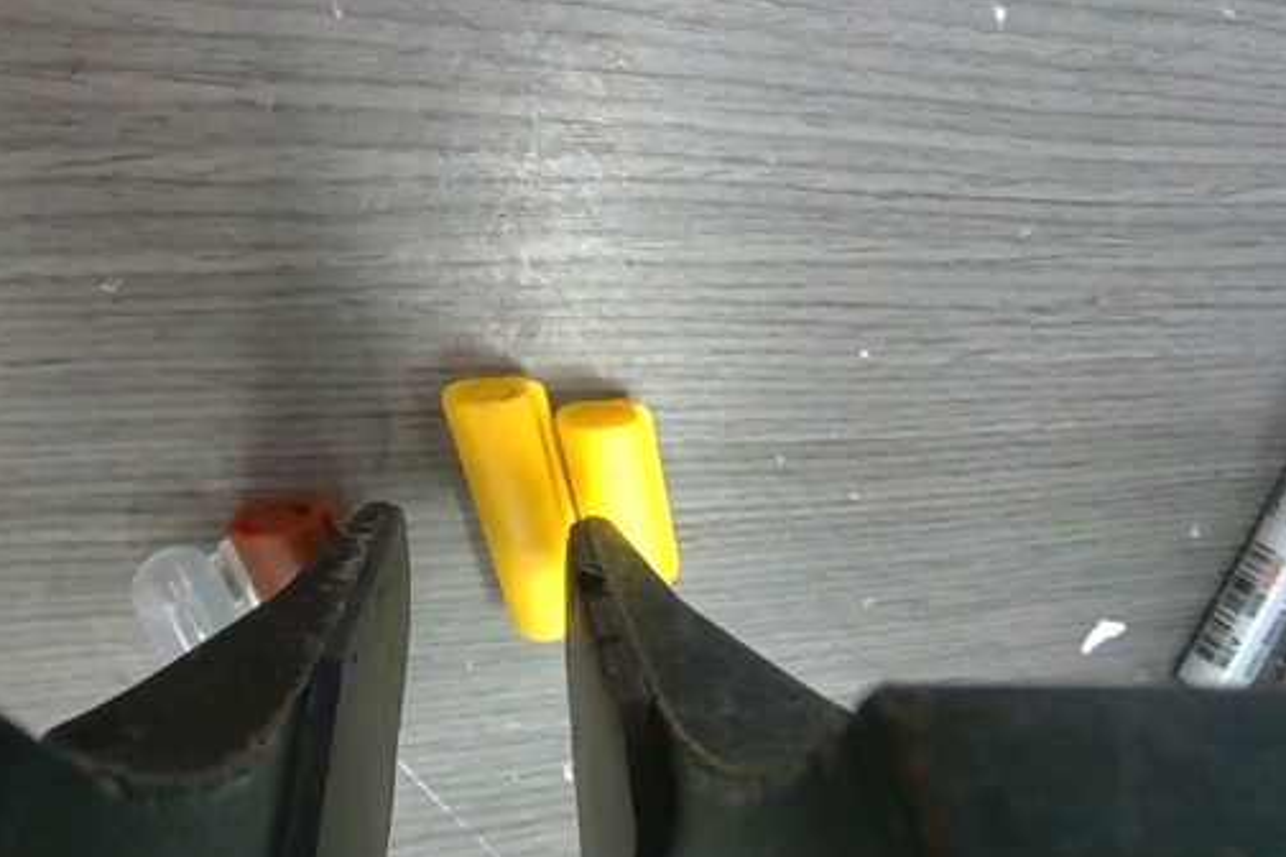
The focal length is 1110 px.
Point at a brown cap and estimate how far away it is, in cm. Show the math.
Pixel: (287, 526)
Edge pixels: (245, 566), (315, 495)
Apparent size = √((315 − 245)² + (566 − 495)²) = 100 px
Actual size ≈ 1.4 cm
Distance = focal length × actual size ÷ apparent size = 1110 × 1.4 ÷ 100 = 15.5 cm
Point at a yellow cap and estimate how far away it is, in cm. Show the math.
Pixel: (496, 409)
Edge pixels: (481, 518), (568, 490)
Apparent size = √((568 − 481)² + (518 − 490)²) = 91 px
Actual size ≈ 1.3 cm
Distance = focal length × actual size ÷ apparent size = 1110 × 1.3 ÷ 91 = 15.9 cm
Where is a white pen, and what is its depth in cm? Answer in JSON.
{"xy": [1261, 595], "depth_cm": 21.9}
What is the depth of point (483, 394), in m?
0.148
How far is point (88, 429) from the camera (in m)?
0.139
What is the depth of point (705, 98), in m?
0.148
